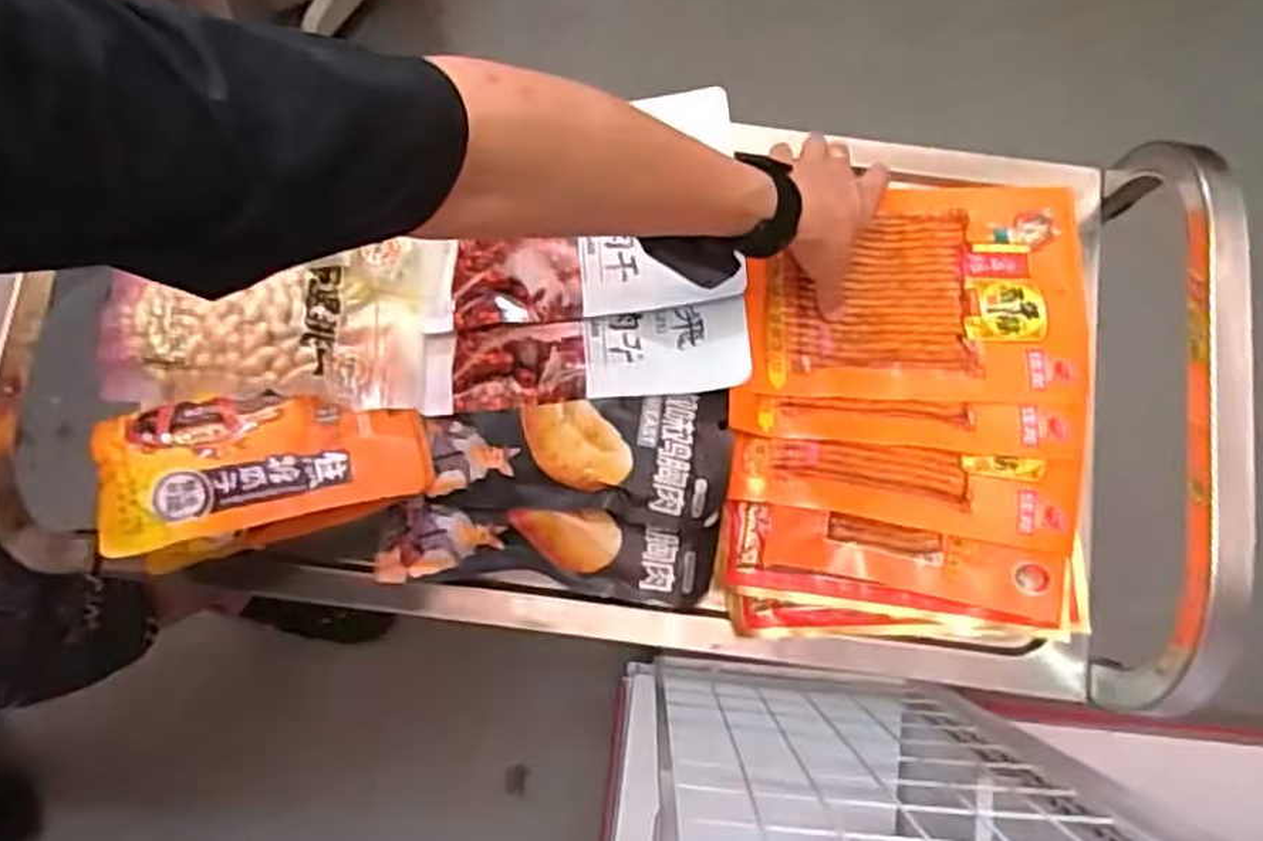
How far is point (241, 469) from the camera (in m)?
0.546
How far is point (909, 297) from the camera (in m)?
0.630
